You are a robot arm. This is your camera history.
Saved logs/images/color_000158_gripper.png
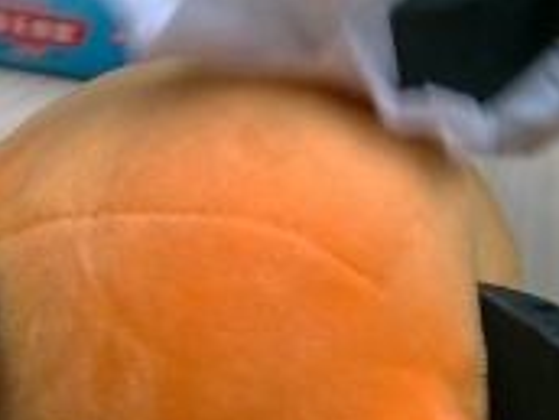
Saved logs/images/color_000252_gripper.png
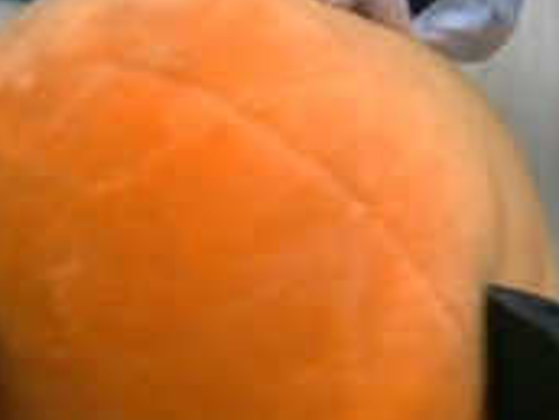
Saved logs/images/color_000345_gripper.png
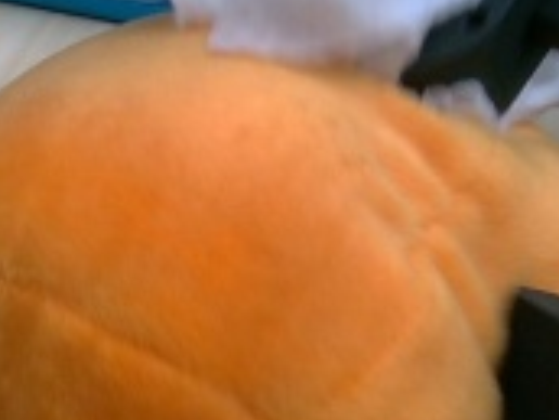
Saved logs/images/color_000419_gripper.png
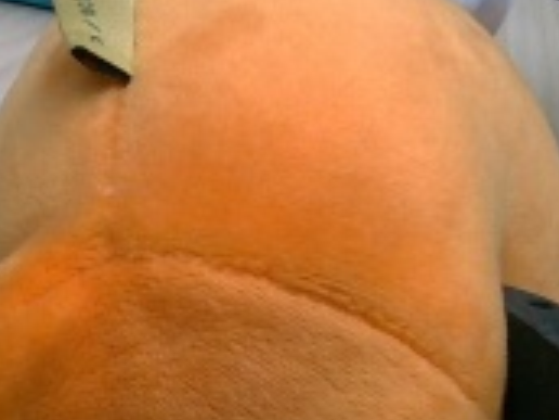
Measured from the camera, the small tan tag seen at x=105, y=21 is 73 millimetres away.
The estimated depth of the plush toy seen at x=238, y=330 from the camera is 62 millimetres.
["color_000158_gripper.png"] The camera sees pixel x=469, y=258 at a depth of 95 millimetres.
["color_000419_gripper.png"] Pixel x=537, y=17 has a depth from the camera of 433 millimetres.
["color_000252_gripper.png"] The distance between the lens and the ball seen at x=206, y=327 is 71 millimetres.
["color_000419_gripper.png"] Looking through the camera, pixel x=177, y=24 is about 73 millimetres away.
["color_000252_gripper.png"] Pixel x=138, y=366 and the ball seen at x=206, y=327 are 8 millimetres apart.
